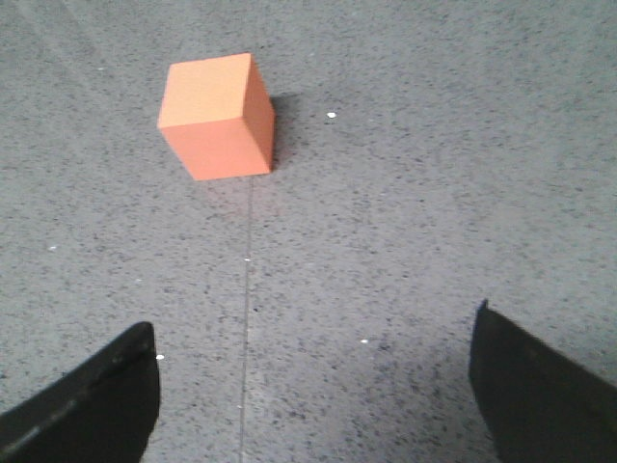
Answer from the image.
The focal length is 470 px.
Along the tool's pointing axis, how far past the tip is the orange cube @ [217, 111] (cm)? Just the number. 22.1
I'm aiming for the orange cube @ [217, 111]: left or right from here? left
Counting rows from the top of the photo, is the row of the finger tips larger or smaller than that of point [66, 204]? larger
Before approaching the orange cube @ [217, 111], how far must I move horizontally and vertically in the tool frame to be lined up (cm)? 6.3 left, then 2.8 up
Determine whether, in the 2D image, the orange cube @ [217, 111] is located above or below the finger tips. above
